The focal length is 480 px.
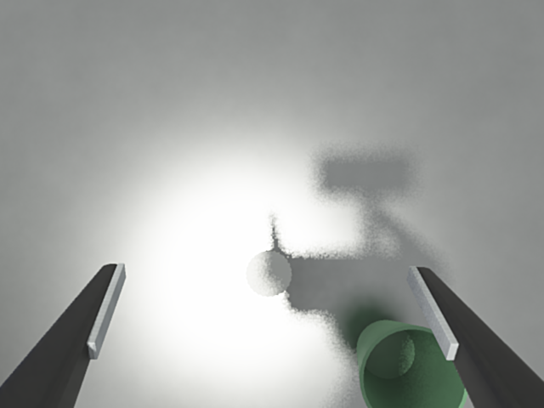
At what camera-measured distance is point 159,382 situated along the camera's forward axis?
50.4 cm

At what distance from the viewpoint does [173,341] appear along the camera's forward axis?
507 mm

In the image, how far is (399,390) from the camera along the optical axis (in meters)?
0.466

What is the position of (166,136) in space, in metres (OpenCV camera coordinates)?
(-0.116, -0.074, 0.523)

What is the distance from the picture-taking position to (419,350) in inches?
19.03

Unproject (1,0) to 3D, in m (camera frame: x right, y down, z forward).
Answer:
(-0.310, -0.233, 0.540)

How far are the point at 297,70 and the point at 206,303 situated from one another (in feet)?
0.886

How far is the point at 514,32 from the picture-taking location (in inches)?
20.50

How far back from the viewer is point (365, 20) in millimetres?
526

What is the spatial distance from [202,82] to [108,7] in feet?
0.458

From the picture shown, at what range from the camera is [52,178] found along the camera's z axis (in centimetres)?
52.3

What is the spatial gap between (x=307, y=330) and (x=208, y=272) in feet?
0.395

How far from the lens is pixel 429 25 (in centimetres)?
52.4

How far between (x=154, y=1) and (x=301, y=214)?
291 millimetres
